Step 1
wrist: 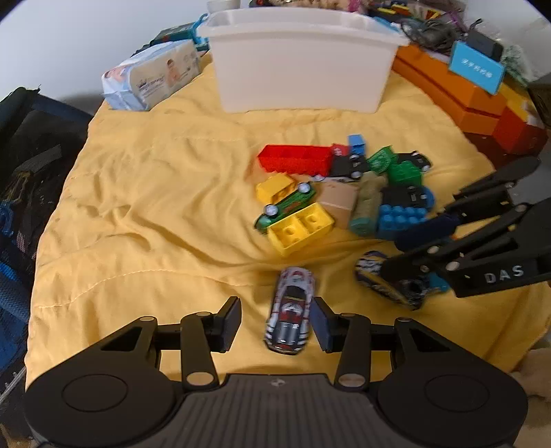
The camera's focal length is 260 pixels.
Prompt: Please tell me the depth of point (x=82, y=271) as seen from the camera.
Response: 19.6cm

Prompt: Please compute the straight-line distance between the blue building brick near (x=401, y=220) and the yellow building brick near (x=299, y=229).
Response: 9.0cm

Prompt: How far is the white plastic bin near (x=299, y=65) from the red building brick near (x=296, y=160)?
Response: 15.3cm

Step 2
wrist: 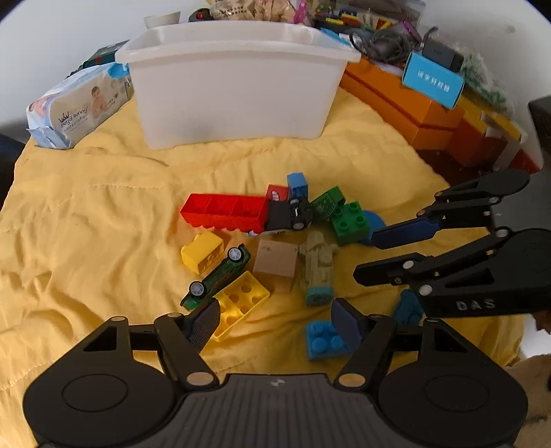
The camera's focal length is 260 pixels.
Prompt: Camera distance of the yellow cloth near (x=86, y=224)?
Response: 20.5cm

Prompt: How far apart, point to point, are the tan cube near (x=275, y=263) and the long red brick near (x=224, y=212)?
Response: 6.4cm

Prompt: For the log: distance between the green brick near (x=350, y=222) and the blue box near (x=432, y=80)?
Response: 31.2cm

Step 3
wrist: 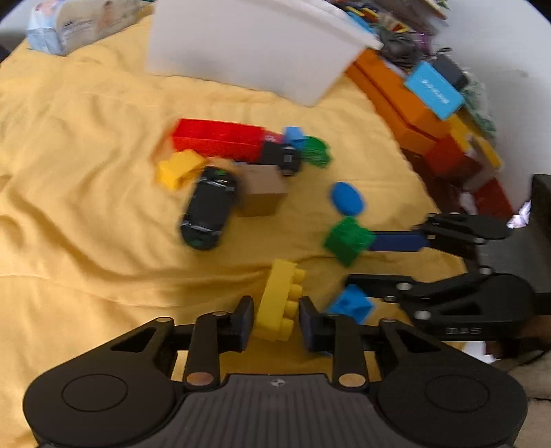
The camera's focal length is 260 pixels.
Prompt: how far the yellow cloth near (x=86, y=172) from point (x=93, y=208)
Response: 3.3cm

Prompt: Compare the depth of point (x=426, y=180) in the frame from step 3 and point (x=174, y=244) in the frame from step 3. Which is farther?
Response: point (x=426, y=180) in the frame from step 3

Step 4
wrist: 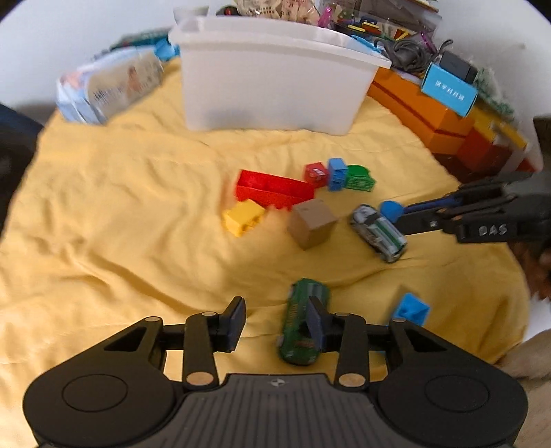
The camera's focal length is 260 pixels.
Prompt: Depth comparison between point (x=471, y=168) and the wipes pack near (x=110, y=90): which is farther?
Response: point (x=471, y=168)

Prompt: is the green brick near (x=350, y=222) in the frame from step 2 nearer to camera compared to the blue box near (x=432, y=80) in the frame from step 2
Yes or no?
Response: yes

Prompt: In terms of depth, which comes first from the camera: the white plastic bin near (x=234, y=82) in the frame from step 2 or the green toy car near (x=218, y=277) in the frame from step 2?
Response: the green toy car

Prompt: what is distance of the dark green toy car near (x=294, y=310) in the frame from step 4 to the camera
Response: 17.4cm

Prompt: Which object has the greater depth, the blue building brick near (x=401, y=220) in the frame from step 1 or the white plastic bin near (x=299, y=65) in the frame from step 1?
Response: the white plastic bin

